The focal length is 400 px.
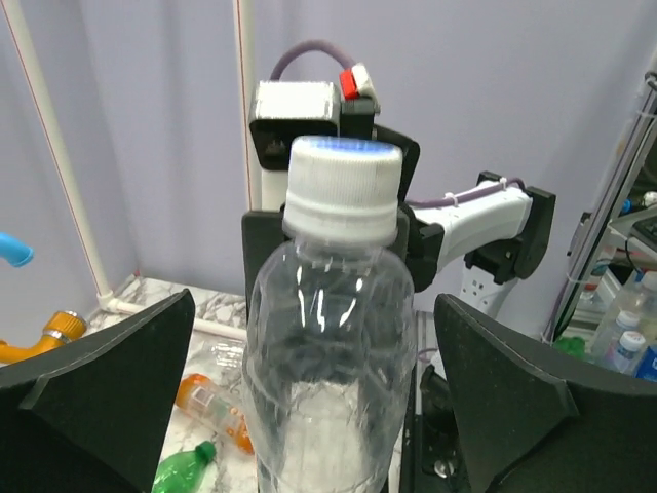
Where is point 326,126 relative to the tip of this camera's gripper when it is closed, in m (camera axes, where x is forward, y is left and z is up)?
(0.033, -0.004, 0.075)

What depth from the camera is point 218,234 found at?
3.226ft

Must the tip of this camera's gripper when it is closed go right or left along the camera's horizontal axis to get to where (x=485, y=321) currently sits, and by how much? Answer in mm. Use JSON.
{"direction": "right", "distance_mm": 50}

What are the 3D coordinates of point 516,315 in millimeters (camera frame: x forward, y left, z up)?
(928, -429, -149)

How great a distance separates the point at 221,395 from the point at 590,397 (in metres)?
0.700

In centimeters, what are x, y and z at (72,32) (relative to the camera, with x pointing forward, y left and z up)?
(75.0, 49.0, 41.3)

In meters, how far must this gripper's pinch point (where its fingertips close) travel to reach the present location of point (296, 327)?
0.040

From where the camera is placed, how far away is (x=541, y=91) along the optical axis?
2.246 feet

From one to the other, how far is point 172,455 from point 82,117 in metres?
0.669

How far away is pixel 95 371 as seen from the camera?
87mm

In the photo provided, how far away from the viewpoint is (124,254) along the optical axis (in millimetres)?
1016

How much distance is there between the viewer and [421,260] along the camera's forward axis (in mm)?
320

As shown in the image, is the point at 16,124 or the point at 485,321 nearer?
the point at 485,321

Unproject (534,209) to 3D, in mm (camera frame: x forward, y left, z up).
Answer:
(463, -234, 49)

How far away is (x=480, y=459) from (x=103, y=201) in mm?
993

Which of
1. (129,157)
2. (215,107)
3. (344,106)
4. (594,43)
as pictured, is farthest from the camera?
(129,157)

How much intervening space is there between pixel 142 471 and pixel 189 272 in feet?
3.319

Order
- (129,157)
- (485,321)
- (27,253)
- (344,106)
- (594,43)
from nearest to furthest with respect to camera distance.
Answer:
(485,321) → (344,106) → (27,253) → (594,43) → (129,157)

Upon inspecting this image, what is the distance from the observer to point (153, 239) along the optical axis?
3.390 feet

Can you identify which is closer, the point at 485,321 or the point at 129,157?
the point at 485,321

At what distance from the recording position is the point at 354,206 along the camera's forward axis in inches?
3.86

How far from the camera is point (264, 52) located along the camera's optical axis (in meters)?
0.736

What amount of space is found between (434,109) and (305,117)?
624 mm

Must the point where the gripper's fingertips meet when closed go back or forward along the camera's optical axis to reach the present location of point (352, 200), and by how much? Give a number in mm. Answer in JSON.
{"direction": "back", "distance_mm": 51}

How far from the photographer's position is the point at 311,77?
0.741 meters

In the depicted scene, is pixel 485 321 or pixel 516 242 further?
pixel 516 242

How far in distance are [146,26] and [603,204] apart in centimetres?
92.6
